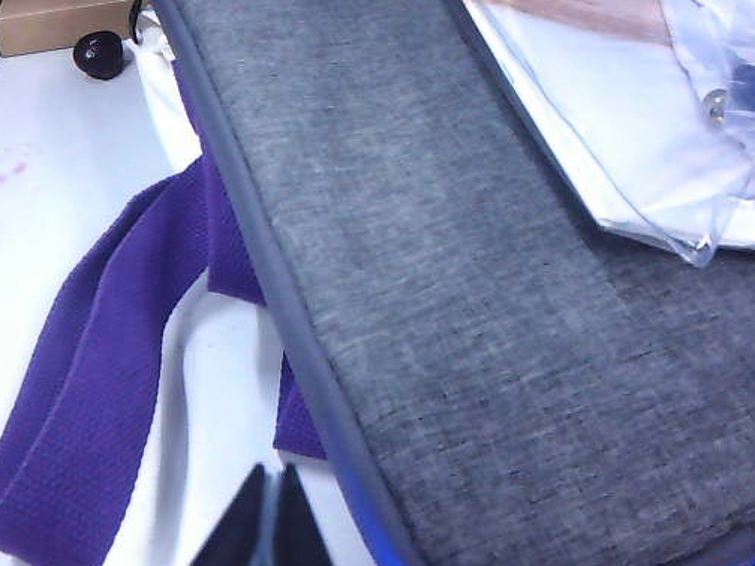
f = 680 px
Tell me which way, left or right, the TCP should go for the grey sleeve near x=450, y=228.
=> right
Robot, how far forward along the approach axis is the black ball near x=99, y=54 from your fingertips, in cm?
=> approximately 33.5 cm
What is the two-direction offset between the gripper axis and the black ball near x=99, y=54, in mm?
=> left 141 mm; down 53 mm
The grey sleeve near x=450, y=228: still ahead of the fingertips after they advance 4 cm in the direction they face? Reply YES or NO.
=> YES
